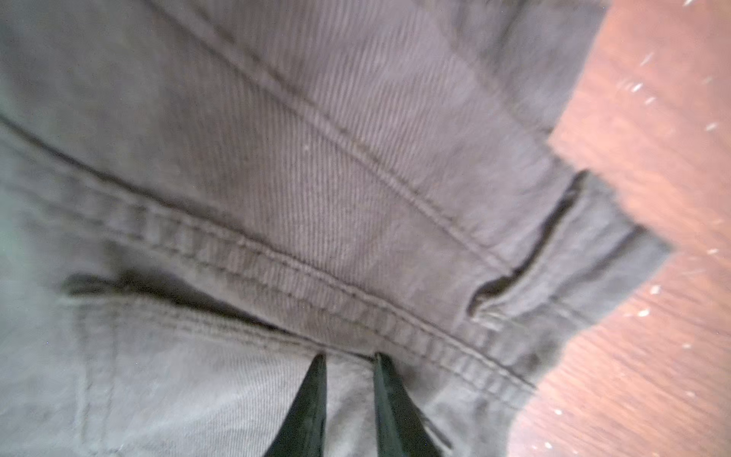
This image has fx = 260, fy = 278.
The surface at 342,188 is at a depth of 8 cm.
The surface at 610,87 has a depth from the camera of 9 cm.
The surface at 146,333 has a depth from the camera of 9 cm.
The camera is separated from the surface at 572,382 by 11 cm.
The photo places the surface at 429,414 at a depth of 10 cm.
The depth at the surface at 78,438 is 10 cm.
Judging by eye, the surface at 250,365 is 10 cm from the camera.
